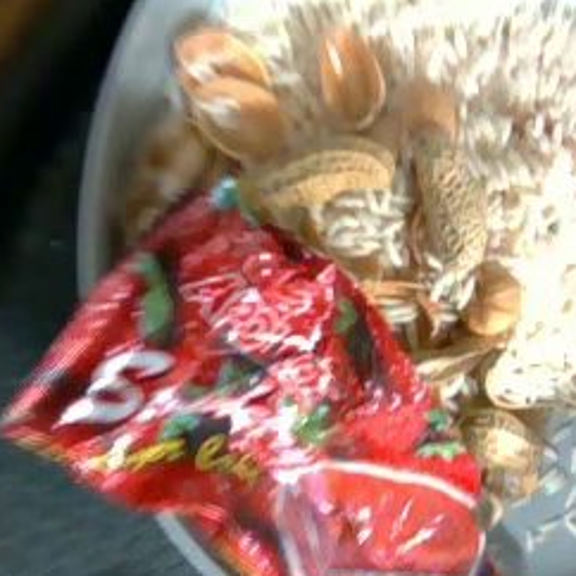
Operator: Does the red wrapper measure less than 10 centimeters from side to side? Answer in JSON.
Robot: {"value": true}
Operator: Depth of the red wrapper from the viewer in cm? Answer in JSON.
Robot: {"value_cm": 13.5}
